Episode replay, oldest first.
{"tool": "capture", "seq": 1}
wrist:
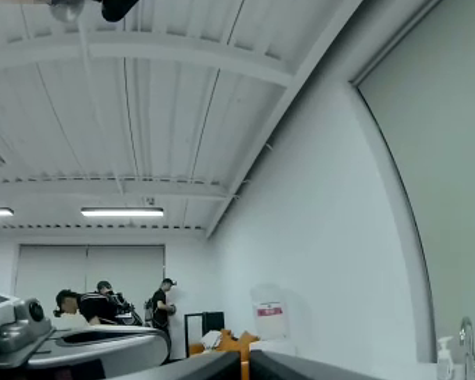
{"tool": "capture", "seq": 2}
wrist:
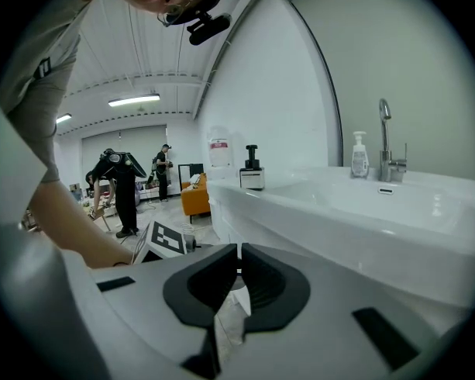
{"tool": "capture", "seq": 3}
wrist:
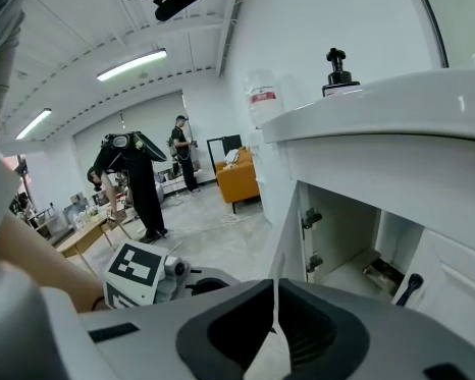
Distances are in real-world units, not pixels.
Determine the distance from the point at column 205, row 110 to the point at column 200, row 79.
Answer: I'd say 0.80 meters.
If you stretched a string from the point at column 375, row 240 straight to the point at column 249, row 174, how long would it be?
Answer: Just about 1.42 meters.
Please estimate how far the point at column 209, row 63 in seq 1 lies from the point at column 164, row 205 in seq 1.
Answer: ~2.50 meters
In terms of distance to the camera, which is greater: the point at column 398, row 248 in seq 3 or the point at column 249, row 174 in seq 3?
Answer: The point at column 249, row 174 in seq 3 sits farther back.
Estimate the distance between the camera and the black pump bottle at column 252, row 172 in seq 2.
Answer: Depth: 0.32 meters.
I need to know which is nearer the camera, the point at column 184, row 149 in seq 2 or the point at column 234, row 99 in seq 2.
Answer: The point at column 234, row 99 in seq 2 is nearer the lens.
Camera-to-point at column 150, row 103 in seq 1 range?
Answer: 1.80 meters, roughly.
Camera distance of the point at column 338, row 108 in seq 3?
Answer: Close to 0.14 meters.
